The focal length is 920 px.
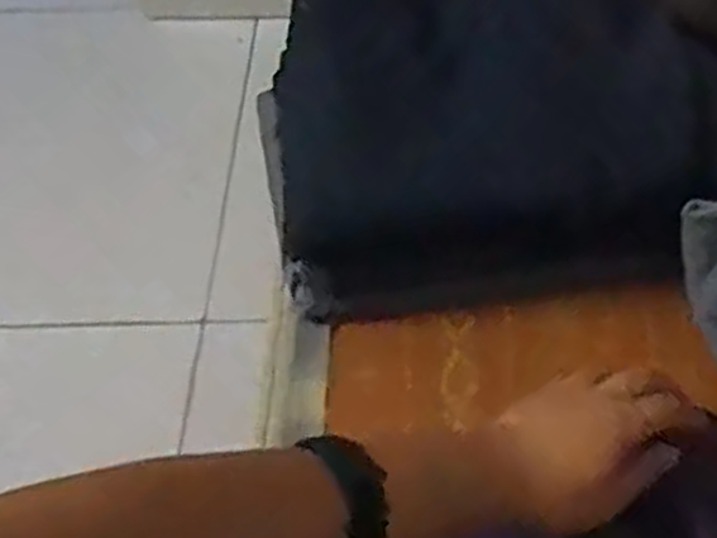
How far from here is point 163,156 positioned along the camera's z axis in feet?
5.253

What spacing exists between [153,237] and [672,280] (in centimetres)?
101.3

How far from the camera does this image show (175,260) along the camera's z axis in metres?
1.549

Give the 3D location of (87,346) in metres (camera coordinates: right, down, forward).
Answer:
(-0.334, 0.090, 1.199)

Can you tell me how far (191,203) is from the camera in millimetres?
1490

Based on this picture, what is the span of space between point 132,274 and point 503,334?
972mm

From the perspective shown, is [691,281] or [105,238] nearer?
[691,281]

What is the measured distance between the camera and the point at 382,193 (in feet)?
2.422

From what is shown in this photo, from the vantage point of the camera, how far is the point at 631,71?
70.2 centimetres

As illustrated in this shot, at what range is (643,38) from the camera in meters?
0.709

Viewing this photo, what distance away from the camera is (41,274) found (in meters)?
1.646

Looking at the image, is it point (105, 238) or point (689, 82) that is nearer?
point (689, 82)

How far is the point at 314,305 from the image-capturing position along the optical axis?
0.753 m

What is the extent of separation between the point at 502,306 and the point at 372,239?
11.9 cm

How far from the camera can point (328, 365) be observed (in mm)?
761

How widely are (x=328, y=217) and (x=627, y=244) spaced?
240 mm

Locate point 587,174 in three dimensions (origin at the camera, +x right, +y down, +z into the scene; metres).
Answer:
(0.180, -0.075, 0.701)

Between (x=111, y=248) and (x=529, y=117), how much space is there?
104.1 cm

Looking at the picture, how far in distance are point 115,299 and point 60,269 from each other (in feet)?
0.365

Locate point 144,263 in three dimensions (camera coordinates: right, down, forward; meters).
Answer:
(-0.349, -0.015, 1.566)
